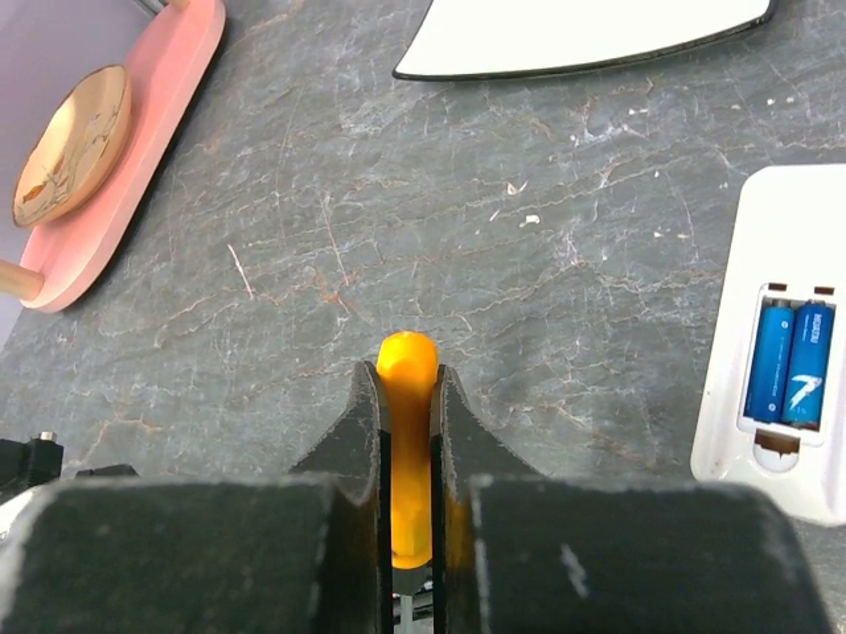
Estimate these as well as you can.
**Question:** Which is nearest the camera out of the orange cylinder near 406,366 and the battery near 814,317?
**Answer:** The nearer to the camera, of the orange cylinder near 406,366 and the battery near 814,317, is the orange cylinder.

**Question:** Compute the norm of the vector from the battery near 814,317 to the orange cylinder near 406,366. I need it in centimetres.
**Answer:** From the battery near 814,317 to the orange cylinder near 406,366 it is 15.0 cm.

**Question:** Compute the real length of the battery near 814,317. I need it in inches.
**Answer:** At full length, the battery near 814,317 measures close to 1.7 in.

